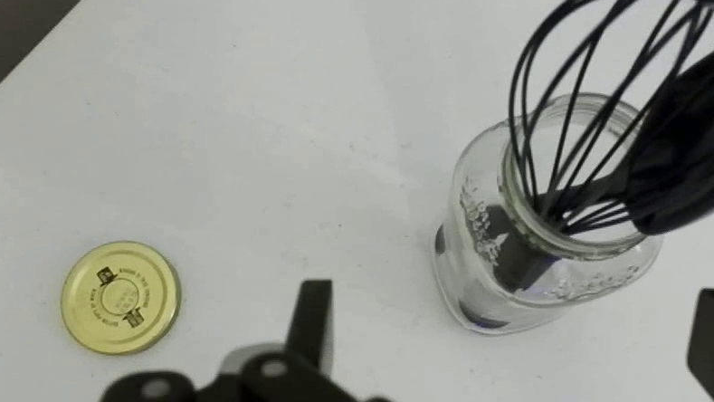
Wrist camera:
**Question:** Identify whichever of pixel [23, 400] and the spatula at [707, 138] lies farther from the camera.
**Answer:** The farther one is pixel [23, 400].

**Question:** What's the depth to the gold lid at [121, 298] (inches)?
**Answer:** That's 15.0 in.

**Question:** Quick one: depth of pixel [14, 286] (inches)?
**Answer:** Close to 15.6 in.

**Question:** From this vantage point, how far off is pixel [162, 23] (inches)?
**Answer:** Approximately 17.8 in.

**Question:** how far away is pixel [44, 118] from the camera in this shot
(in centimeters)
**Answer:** About 43.3 cm.

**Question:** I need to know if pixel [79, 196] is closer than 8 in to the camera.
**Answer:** no

